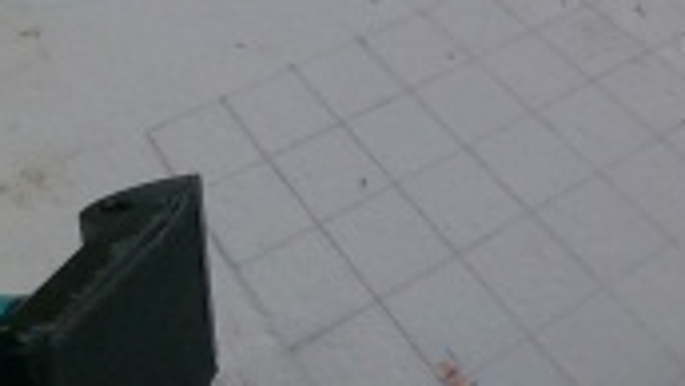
Identify whichever of point [77, 161] and point [408, 328] lies farther from the camera.

point [77, 161]

Checking: how far is point [424, 145] from my camera right now? (in mm) Leave out the unit.

201

Tell me the distance between the camera and point [511, 284]. (in mm) Leave out the unit.

174

How far does the camera sit from point [591, 193]? (in mm) Leave out the unit.

188

In terms of distance from the camera, does point [37, 280] exceed point [583, 376]? (yes/no)

Yes.

